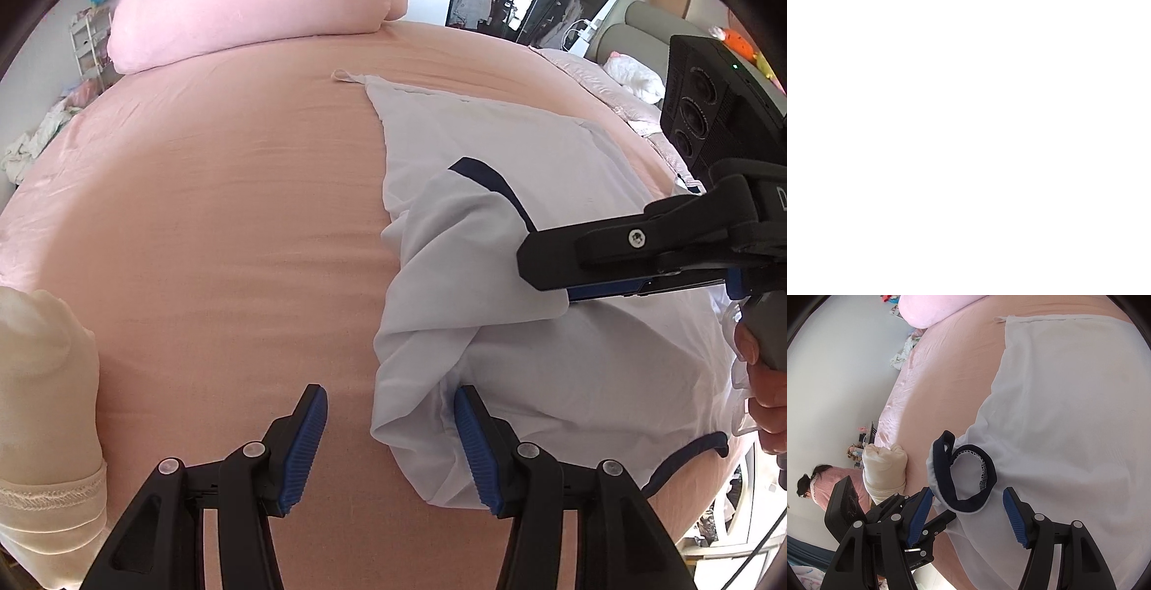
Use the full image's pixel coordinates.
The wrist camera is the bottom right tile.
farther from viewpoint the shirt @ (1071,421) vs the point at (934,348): the point at (934,348)
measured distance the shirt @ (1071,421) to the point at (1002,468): 9.0 cm
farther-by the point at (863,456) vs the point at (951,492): 12.5 cm
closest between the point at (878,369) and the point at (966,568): the point at (966,568)
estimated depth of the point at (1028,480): 12.8 cm
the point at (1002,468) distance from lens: 14.9 cm
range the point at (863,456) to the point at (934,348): 48.1 cm
